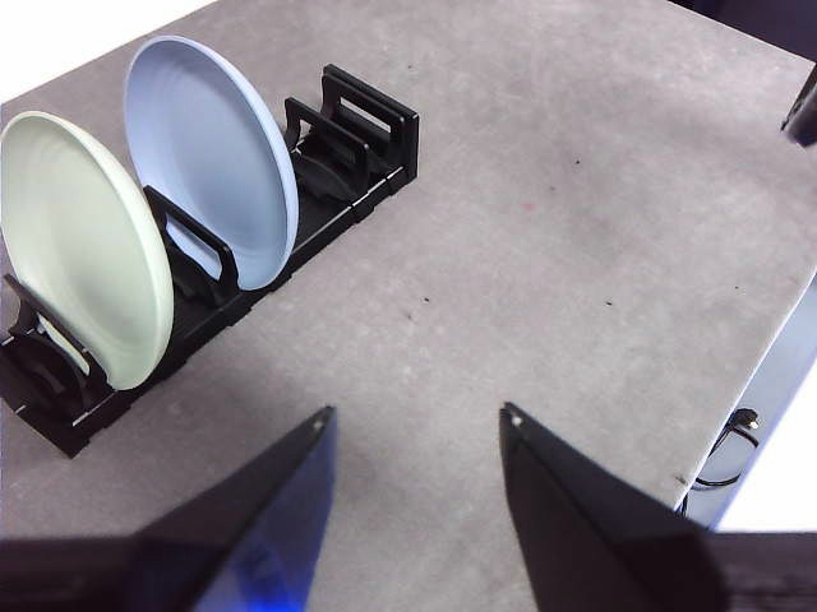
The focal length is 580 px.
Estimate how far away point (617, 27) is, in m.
0.778
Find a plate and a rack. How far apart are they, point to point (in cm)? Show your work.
Plate: pixel (206, 140), depth: about 47.4 cm
Rack: pixel (355, 153), depth: about 53.8 cm
Difference across the image: about 11.5 cm
Depth difference = 53.8 - 47.4 = 6.4 cm
Total distance = sqrt(difference across the image^2 + depth difference^2) = sqrt(11.5^2 + 6.4^2) = 13.2 cm
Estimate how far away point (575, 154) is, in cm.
63.5
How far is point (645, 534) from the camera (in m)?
0.076
